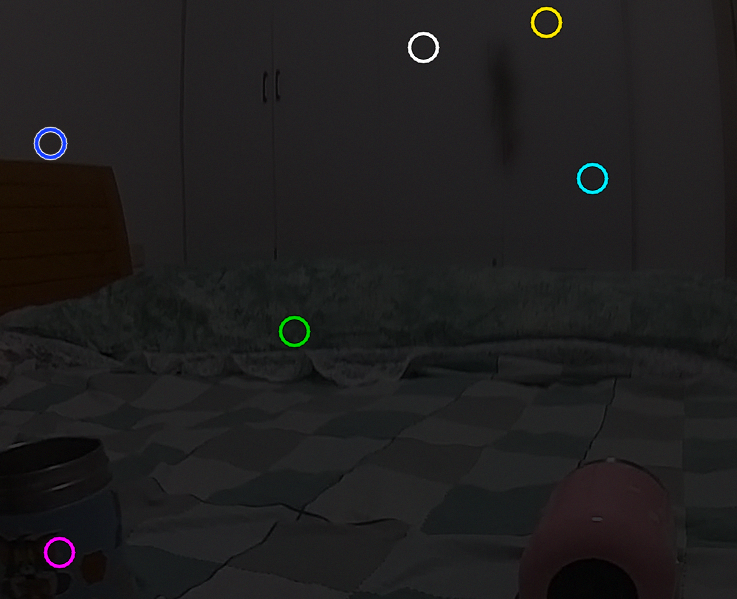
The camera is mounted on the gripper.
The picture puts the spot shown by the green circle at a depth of 1.22 m.
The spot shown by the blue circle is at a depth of 2.05 m.
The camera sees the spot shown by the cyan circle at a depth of 2.10 m.
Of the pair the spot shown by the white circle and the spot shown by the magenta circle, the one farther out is the spot shown by the white circle.
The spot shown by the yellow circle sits 2.12 m from the camera.
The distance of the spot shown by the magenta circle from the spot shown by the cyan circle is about 2.08 m.
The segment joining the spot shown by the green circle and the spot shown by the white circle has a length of 1.47 m.
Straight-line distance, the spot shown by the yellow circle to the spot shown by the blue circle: 1.66 m.
